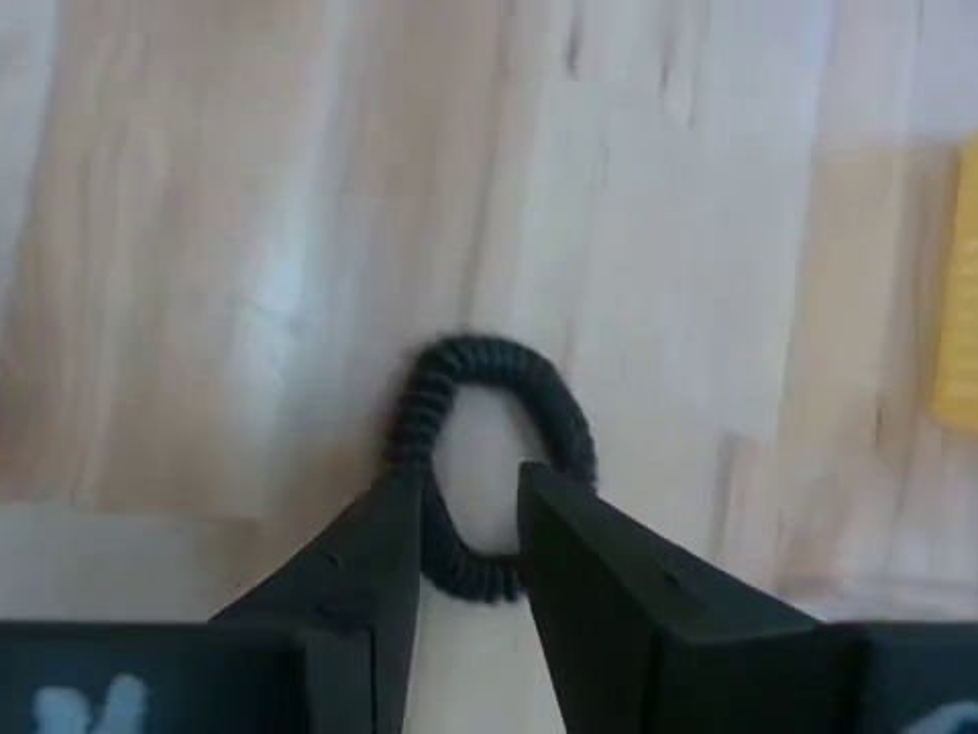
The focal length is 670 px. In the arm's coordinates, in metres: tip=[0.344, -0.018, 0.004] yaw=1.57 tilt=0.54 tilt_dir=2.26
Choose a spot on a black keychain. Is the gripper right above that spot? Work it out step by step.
Black keychain: pixel (477, 476)
Where the gripper would land: (419, 463)
Gap right in the picture: about 0.013 m
Gap up in the picture: about -0.003 m
Picture right, in the arm's axes = (cos(yaw), sin(yaw)) = (cos(1.57), sin(1.57)) = (0.001, 1.000)
Picture up, in the arm's axes = (-sin(yaw), cos(yaw)) = (-1.000, 0.001)
Move = gap right * picture right + gap up * picture up = 0.013 * (0.001, 1.000) + (-0.003) * (-1.000, 0.001) = (0.003, 0.013) m
Goal = tip + move = (0.344, -0.018) + (0.003, 0.013) = (0.347, -0.005) m
Distance to move = sqrt(0.003^2 + 0.013^2) = 0.013 m
Lined up (within 0.02 m)? 0.013 < 0.02, so yes
